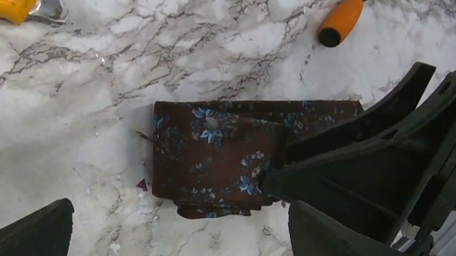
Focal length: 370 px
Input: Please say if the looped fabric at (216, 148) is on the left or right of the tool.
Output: right
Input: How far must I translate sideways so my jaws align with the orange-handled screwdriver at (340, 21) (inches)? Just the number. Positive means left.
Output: -5.7
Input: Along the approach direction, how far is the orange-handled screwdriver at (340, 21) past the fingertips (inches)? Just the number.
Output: 9.7
